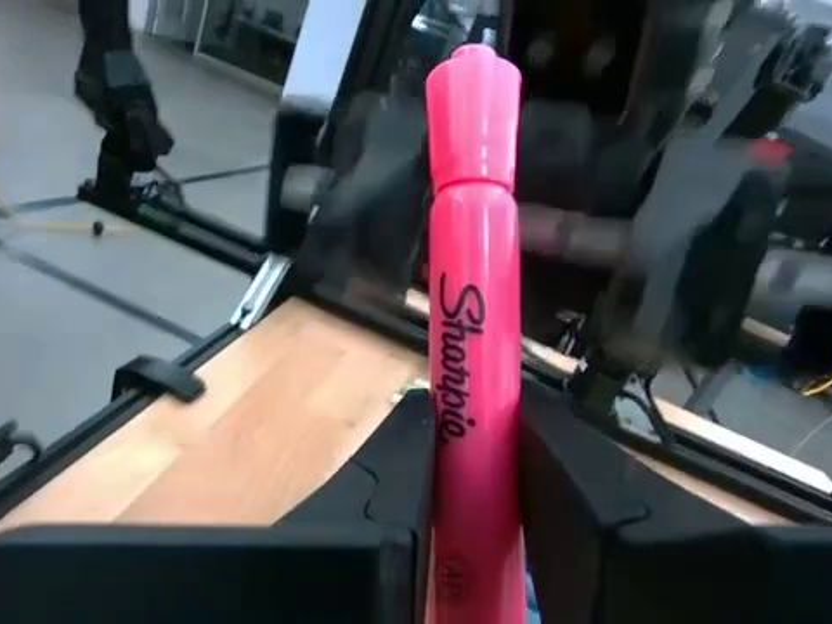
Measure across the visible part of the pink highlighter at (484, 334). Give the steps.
Physical size: about 1.5 cm
Edges: (430, 335), (520, 334)
Size in the image = sqrt((520 - 430)^2 + (335 - 334)^2) = 90 px
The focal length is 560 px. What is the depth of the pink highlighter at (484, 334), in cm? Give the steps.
Depth = focal length * physical size / size in the image = 560 * 1.5 / 90 = 9.3 cm
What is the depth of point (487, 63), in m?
0.10
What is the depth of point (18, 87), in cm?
344.8
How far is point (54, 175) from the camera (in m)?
2.67
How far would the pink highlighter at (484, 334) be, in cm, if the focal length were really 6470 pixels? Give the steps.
Depth = focal length * physical size / size in the image = 6470 * 1.5 / 90 = 107.8 cm
